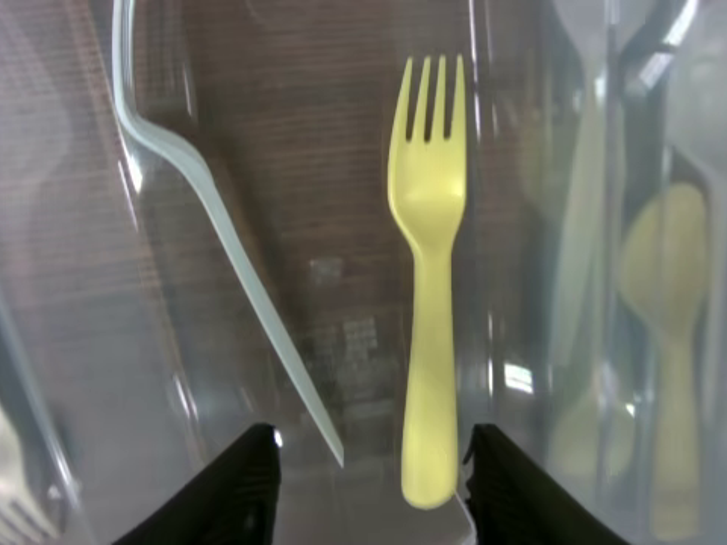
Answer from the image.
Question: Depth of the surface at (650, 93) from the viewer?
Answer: About 15.8cm from the camera.

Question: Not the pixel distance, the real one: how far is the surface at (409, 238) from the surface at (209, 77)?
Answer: It's about 7.6cm.

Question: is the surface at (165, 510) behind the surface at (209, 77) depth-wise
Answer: no

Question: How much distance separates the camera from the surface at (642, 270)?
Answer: I'd estimate 17.8cm.

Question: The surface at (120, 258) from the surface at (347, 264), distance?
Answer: Roughly 7.3cm in a straight line.

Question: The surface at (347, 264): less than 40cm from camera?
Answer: yes

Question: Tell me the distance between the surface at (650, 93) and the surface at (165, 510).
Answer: About 17.7cm.

